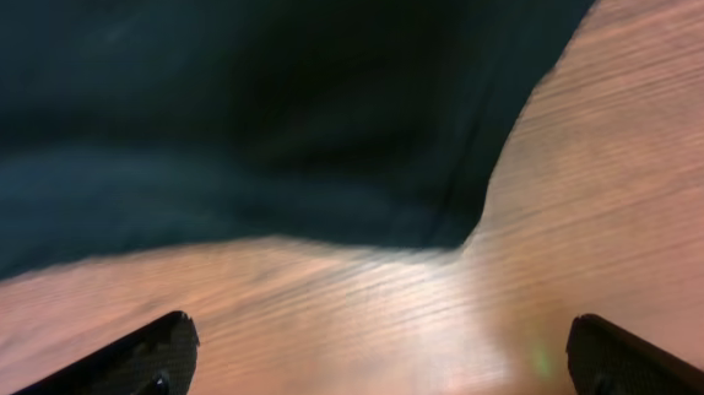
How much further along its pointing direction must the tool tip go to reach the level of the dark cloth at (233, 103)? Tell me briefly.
10.5 centimetres ahead.
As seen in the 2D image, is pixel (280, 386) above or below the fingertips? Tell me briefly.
In the 2D image, pixel (280, 386) is below the fingertips.
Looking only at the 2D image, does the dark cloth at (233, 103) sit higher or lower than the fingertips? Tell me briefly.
The dark cloth at (233, 103) is higher in the 2D image.
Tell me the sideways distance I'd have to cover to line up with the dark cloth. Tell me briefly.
Close to 6.7 centimetres left.
